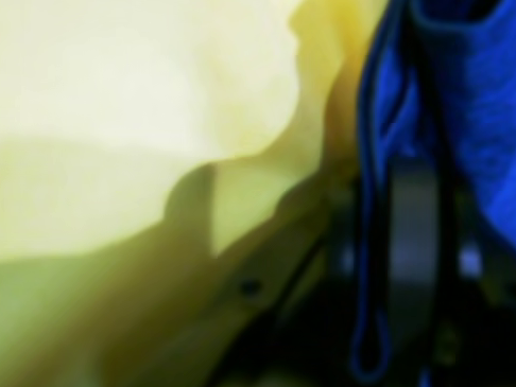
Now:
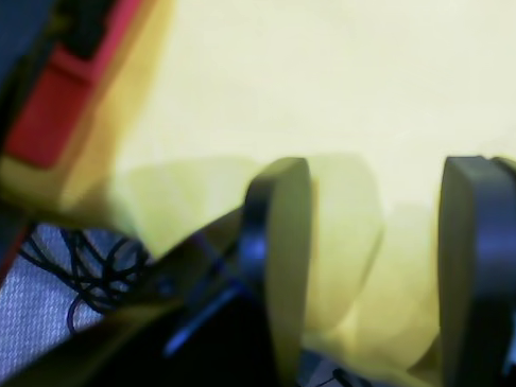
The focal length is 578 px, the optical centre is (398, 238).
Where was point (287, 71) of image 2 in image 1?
out of view
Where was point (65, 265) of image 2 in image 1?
out of view
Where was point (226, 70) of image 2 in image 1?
out of view
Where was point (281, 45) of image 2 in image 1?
out of view
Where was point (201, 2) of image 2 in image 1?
out of view
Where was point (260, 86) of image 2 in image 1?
out of view
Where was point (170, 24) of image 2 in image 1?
out of view
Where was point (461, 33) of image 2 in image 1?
out of view
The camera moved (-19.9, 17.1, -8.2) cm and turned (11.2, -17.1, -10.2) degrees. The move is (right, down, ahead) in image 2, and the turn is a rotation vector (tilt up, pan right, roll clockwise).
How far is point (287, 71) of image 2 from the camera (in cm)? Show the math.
Same point in image 1: out of view, so can't triangulate
Depth by eye ≈ 12.6 cm
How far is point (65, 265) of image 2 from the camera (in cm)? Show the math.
Same point in image 1: out of view, so can't triangulate
Depth by eye ≈ 73.7 cm
